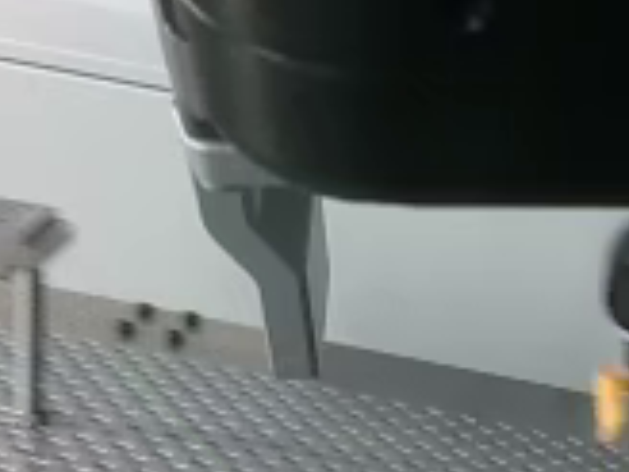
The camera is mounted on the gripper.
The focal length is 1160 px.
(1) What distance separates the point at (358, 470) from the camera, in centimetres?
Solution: approximately 58.7 cm
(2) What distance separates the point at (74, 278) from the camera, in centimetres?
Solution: approximately 130.2 cm
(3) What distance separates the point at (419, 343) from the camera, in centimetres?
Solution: approximately 124.1 cm
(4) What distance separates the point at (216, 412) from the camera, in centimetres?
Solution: approximately 63.0 cm
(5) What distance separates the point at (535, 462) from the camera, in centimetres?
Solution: approximately 61.2 cm
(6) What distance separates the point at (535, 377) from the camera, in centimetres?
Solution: approximately 122.5 cm
